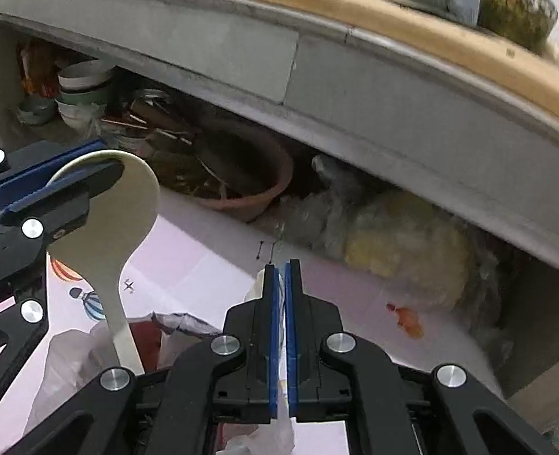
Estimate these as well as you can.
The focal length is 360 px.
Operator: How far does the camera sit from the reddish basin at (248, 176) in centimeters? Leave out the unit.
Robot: 61.5
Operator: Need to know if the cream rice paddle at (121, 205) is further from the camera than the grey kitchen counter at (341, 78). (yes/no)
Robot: No.
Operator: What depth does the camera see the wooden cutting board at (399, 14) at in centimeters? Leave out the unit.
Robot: 19.6
